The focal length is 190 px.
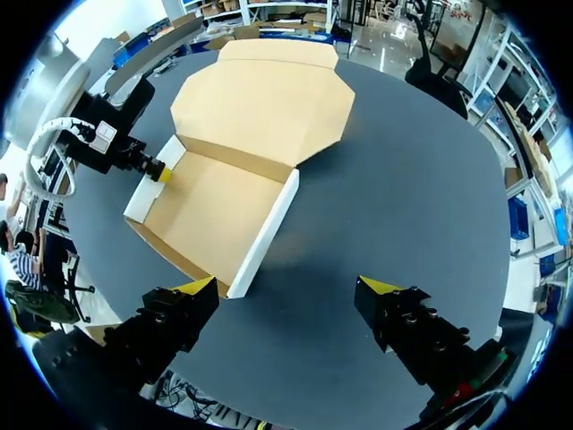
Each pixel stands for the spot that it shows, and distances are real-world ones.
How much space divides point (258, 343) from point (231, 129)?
0.25 metres

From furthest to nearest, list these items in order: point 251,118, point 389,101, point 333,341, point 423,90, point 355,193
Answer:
point 423,90, point 389,101, point 355,193, point 251,118, point 333,341

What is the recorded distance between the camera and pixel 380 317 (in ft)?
0.25

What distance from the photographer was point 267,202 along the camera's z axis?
0.22 metres

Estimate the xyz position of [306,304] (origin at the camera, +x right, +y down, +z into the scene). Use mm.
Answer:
(19, 93, 182)

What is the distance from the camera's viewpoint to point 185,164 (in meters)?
0.25

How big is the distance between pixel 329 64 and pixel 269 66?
3.04 inches

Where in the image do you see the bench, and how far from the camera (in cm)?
(403, 206), 21.2 cm

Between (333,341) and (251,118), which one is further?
(251,118)

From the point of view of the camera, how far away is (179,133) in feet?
0.73

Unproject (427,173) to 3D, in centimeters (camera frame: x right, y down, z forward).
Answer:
(21.2, -6.4, 22.6)

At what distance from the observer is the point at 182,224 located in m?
0.22

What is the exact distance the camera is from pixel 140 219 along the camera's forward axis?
217 millimetres

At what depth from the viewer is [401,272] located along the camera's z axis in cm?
18.6

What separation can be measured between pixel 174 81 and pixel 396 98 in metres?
0.57

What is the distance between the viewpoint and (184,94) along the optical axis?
21.9cm

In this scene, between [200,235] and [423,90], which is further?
[423,90]

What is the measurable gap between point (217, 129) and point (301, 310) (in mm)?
233

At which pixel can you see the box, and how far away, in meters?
[215,202], 0.225 meters
